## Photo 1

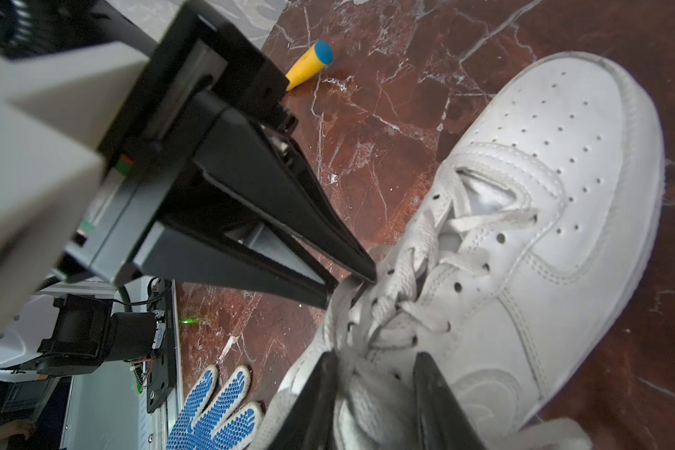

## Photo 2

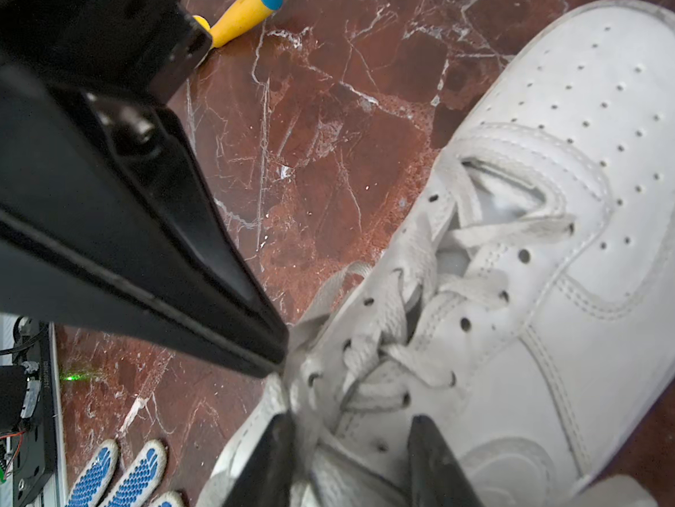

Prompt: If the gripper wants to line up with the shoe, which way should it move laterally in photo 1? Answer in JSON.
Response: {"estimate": "right"}

